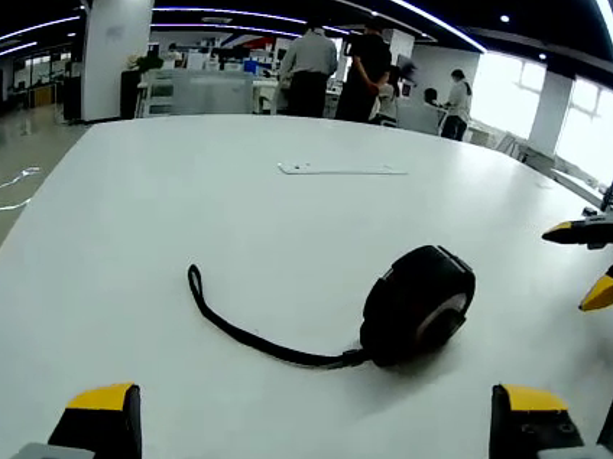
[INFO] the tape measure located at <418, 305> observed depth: 0.18 metres
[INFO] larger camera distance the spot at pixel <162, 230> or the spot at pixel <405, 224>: the spot at pixel <405, 224>
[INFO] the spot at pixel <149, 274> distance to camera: 0.26 metres
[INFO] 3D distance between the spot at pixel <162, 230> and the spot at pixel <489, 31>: 6.45 metres
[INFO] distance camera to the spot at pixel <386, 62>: 2.58 metres
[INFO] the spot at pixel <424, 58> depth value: 6.39 metres
